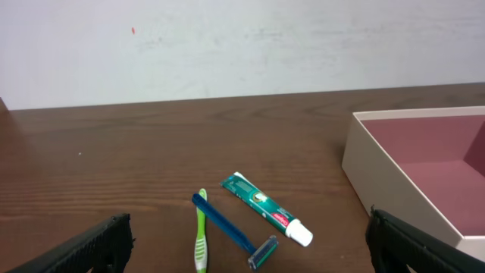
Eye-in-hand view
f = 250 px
Operator: Suppose you drive the end effector forward by 0.2 metres. Would you still come up short of the blue razor?
Robot: no
Operator: Does the toothpaste tube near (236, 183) lie on the left-hand or right-hand side of the gripper?
Robot: left
Operator: Is the green toothbrush at a distance of less than 0.4 metres from the tips of the gripper fingers?
Robot: yes
Operator: How far away along the pointing direction is the toothpaste tube from the gripper fingertips in metres? Digits only.
Robot: 0.201
Operator: The blue razor - right of the hand or not?
Robot: yes
Operator: Does pointing the jaws straight at the blue razor require an upward or a downward shift in the gripper camera image?
Robot: down
